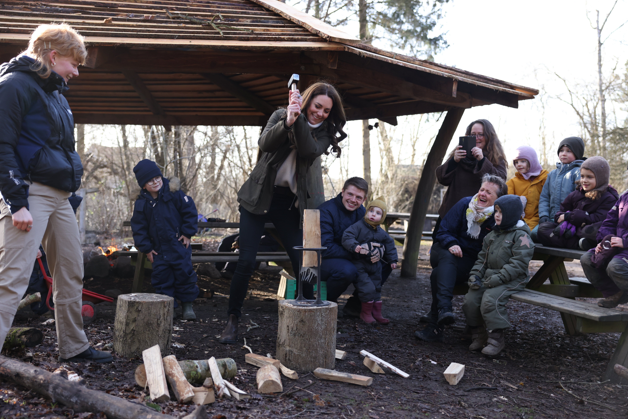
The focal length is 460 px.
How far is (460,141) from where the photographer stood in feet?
16.6

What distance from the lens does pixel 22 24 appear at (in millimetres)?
4572

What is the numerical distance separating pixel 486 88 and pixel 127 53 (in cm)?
445

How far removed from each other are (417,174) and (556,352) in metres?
16.6

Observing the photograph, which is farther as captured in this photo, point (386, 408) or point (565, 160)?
point (565, 160)

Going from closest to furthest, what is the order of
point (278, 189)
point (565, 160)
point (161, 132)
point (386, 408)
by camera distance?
point (386, 408) < point (278, 189) < point (565, 160) < point (161, 132)

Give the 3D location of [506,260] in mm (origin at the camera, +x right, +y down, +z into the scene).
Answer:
(1681, 445, 4046)

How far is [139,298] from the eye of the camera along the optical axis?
3436 millimetres

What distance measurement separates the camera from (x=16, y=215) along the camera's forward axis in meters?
2.52

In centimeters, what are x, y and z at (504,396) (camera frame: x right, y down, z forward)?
(128, 125, 312)

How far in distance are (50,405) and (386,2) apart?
14.7 meters

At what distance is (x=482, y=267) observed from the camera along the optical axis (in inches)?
165

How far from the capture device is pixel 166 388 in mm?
2552

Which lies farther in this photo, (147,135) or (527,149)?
(147,135)

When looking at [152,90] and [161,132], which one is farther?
[161,132]

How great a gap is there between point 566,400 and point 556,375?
55 centimetres

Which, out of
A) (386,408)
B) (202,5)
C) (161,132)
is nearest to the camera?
(386,408)

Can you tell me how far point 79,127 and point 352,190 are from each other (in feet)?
47.0

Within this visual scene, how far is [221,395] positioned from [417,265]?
274 inches

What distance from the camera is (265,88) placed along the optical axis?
742cm

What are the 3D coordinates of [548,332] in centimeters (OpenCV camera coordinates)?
(251, 131, 496)

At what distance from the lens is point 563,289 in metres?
4.52

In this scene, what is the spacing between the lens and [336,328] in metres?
3.52
